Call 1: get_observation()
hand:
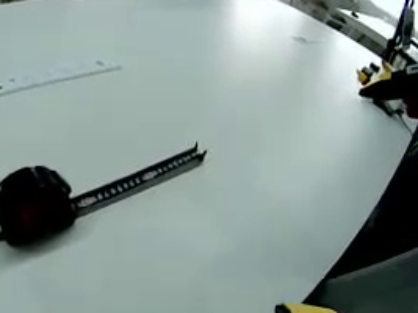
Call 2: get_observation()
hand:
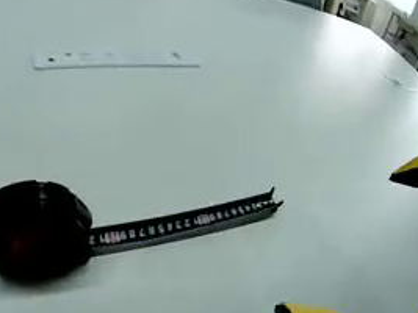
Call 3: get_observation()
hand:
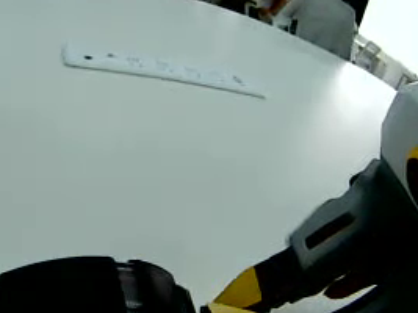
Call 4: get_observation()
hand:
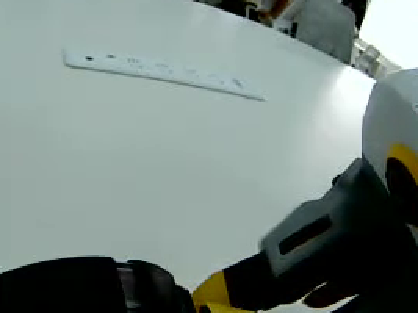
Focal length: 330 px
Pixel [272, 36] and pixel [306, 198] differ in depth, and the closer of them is pixel [306, 198].
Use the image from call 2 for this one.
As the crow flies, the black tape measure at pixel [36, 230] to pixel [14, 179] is thirteen centimetres.
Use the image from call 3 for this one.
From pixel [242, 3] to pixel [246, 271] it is three hundred forty-five centimetres.
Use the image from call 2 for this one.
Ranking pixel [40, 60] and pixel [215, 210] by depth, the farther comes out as pixel [40, 60].
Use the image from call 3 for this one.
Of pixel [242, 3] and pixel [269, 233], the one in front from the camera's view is pixel [269, 233].
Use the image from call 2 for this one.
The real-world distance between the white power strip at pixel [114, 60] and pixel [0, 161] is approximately twenty-eight centimetres.
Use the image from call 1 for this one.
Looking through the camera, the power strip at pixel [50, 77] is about fifty-nine centimetres away.
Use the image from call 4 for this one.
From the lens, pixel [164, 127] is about thirty-two centimetres away.
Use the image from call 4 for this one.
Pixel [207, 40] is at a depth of sixty-four centimetres.
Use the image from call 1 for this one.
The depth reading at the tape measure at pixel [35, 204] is thirty centimetres.
